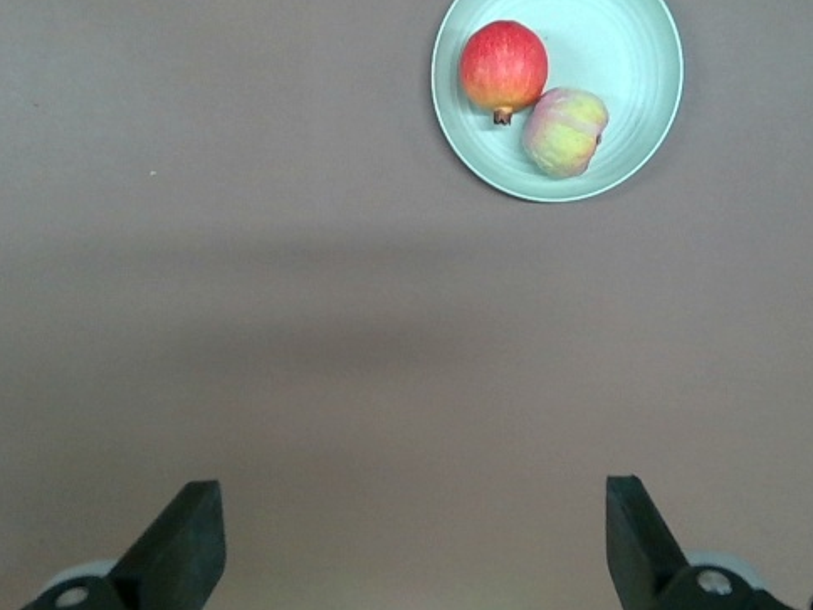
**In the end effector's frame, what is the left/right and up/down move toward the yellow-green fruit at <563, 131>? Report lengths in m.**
To center the yellow-green fruit at <563, 131> on the tool axis, the gripper moves 0.103 metres right and 0.116 metres up.

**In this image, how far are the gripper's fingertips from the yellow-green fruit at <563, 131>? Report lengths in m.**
I estimate 0.422 metres.

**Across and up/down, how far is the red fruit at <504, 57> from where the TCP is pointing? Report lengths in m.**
Move the gripper 0.053 metres right and 0.176 metres up.

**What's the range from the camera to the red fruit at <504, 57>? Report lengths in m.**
Around 0.534 metres.

